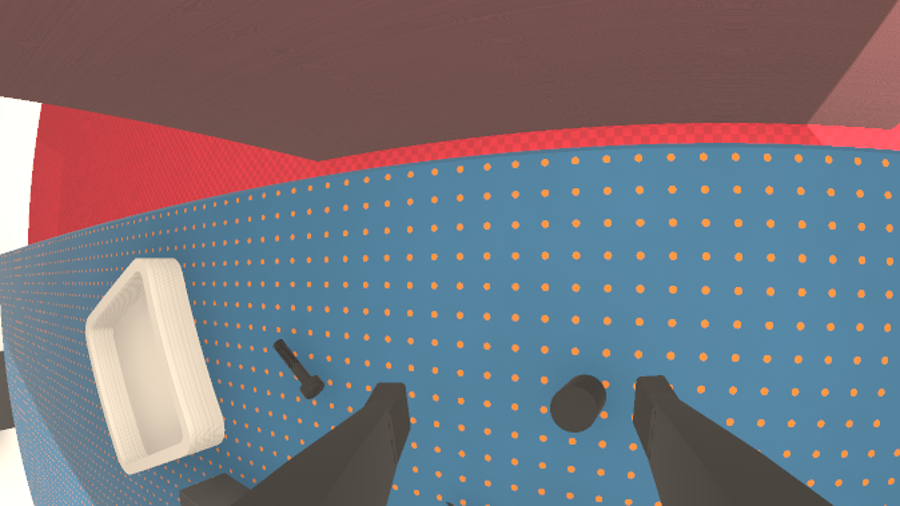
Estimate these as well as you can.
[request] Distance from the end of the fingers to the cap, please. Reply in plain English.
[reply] Distance from the fingertips to the cap: 3.7cm.
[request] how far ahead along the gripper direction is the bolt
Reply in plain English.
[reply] Measured along the approach axis, the fingertips are short of the bolt by 7.6cm.
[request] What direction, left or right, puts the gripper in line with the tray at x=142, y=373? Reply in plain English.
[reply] Relative to my fingers, the tray is on my left.
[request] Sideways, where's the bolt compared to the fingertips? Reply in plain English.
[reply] I need to move sideways to line up with the bolt, and the move is 9.2cm left.
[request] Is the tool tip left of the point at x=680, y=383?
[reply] Yes
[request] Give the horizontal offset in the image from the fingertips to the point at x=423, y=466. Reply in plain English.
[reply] Laterally, the point at x=423, y=466 lies away from the gripper tips by 3.9cm left.
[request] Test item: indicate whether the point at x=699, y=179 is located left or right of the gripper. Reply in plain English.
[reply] Measured against the claw, the point at x=699, y=179 lies right.
